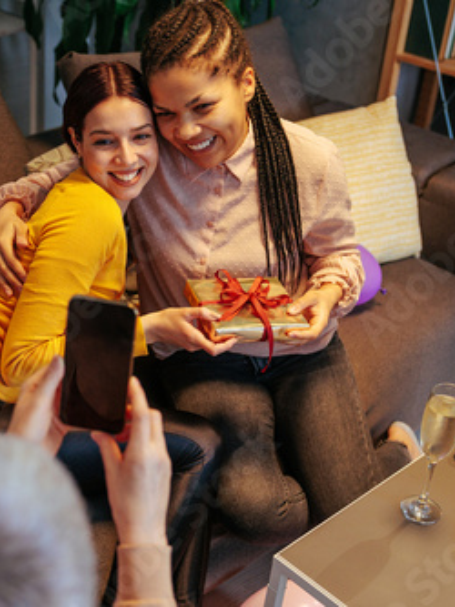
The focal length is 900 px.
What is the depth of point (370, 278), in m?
2.115
